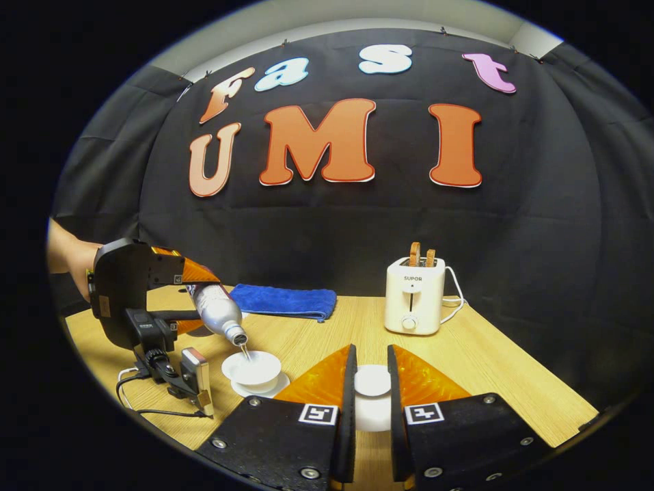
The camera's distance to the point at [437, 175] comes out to 50.5 centimetres.
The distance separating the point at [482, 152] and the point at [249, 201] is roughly 74.2 centimetres.
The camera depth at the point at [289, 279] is 72.2 centimetres.
